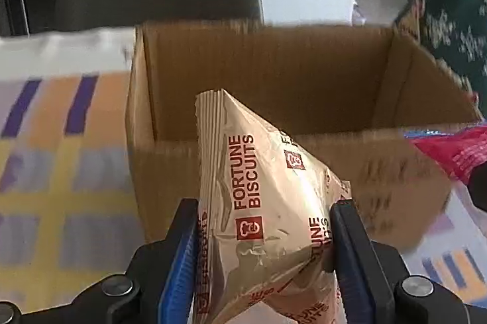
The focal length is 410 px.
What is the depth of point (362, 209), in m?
0.27
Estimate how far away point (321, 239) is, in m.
0.10
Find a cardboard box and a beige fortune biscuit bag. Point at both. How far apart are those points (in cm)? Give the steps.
Cardboard box: at (342, 88), depth ≈ 38.9 cm
Beige fortune biscuit bag: at (265, 199), depth ≈ 10.2 cm
Gap across the image ≈ 8.5 cm
Depth gap = 38.9 − 10.2 = 28.7 cm
Total distance = √(gap across the image² + depth gap²) = √(8.5² + 28.7²) = 29.9 cm
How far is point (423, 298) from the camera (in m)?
0.07
